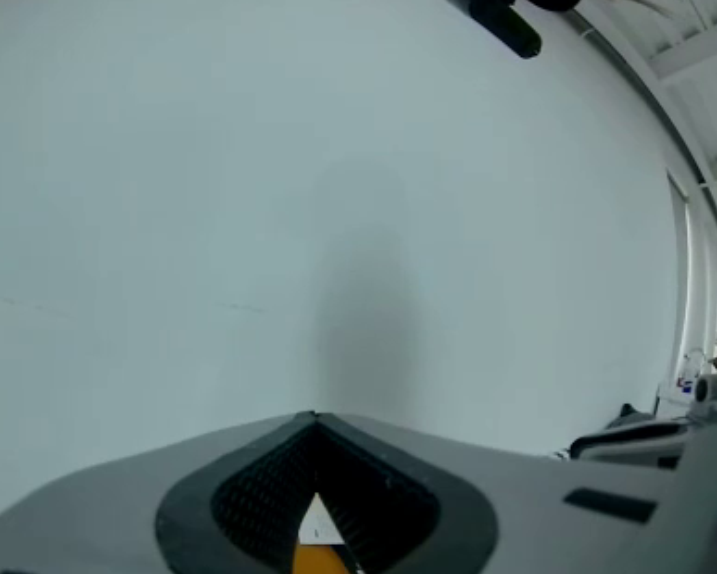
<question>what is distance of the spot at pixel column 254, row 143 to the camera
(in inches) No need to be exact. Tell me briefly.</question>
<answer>The camera is 19 in from the spot at pixel column 254, row 143.</answer>
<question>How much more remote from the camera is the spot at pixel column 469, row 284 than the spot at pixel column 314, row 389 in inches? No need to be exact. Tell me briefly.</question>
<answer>Close to 5 in.</answer>
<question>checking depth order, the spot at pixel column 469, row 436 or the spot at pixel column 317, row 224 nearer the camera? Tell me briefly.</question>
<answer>That would be the spot at pixel column 317, row 224.</answer>
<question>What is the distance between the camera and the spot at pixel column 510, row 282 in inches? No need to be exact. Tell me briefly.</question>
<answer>I'd estimate 28 in.</answer>
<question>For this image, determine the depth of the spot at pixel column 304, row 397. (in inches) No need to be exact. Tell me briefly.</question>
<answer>Approximately 21 in.</answer>
